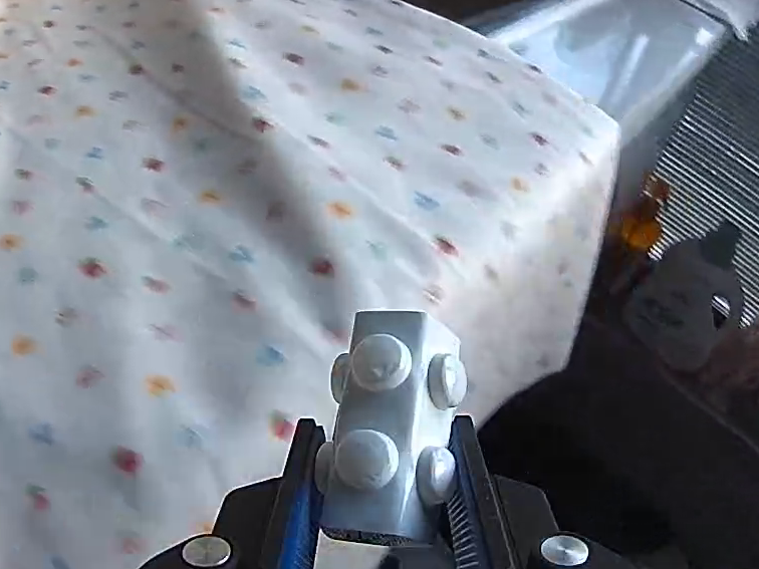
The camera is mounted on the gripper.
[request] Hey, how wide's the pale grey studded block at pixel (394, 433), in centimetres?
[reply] 2 centimetres
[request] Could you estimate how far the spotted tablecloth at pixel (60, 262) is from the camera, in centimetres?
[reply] 19 centimetres
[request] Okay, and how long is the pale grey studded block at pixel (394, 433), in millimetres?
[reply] 42 millimetres
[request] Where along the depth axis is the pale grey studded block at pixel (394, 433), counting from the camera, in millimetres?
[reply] 101 millimetres
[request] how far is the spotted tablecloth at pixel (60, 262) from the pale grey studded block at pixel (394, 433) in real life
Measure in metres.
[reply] 0.15 metres
